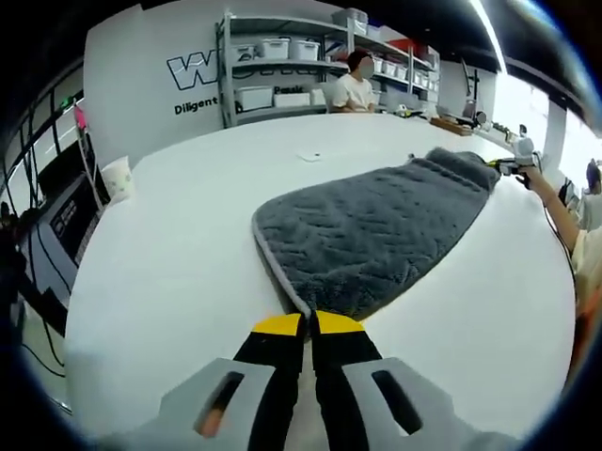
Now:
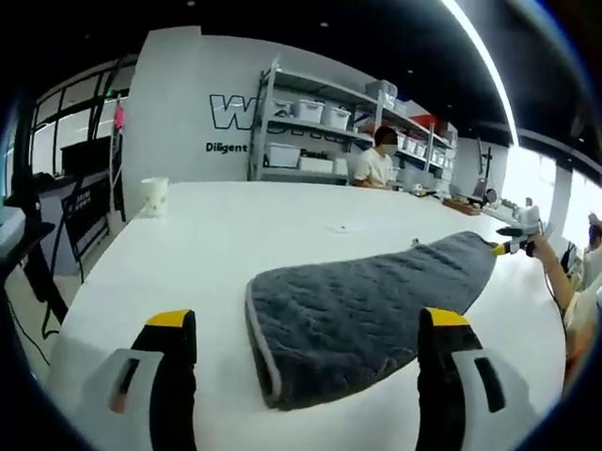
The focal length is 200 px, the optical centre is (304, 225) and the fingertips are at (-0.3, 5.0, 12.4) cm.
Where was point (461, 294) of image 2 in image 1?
[466, 204]
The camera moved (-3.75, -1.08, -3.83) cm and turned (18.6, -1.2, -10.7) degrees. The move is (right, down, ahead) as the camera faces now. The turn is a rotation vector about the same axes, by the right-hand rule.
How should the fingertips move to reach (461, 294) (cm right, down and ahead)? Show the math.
In image 1: (466, 204)
Lens distortion: too large to triangulate
Depth by eye ≈ 21.7 cm
Right of the camera ≈ 23.5 cm
Down from the camera ≈ 10.5 cm
From the fingertips = (right, down, depth) - fingertips = (23.5, 10.5, 21.7) - (-0.3, 5.0, 12.4) = (23.8, 5.5, 9.3) cm
Between the fingers? no
